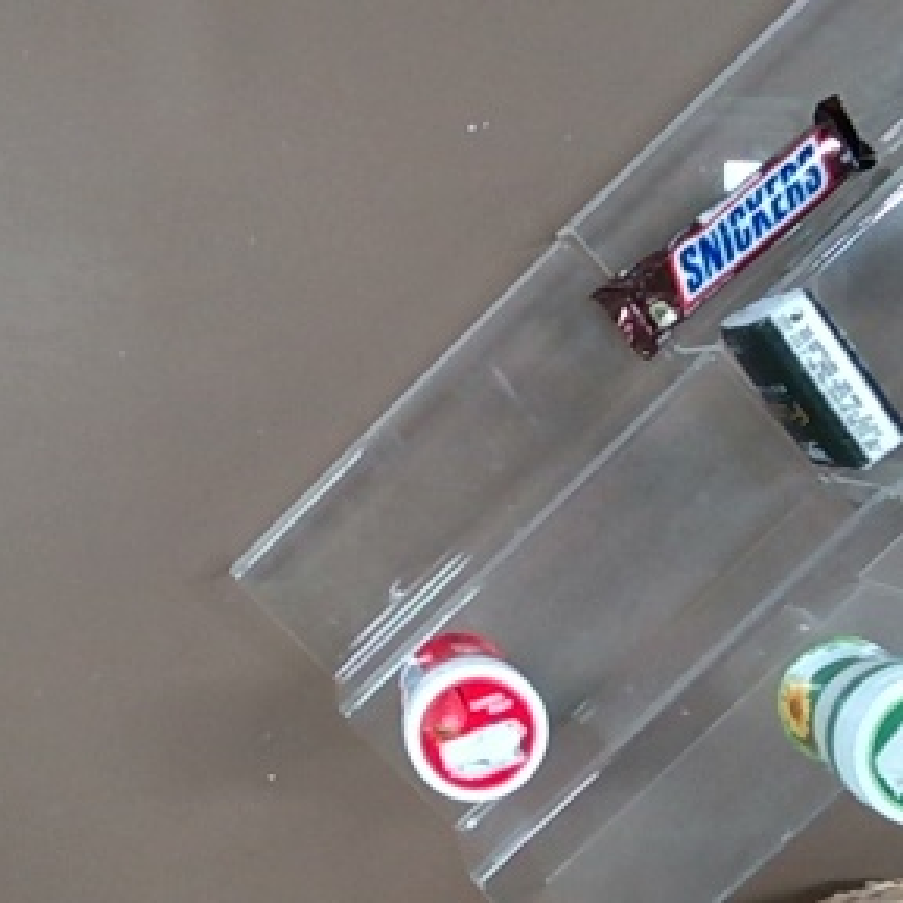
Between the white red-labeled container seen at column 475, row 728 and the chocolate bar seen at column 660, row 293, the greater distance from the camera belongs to the chocolate bar.
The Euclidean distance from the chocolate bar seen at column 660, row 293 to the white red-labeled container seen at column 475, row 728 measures 20.4 cm.
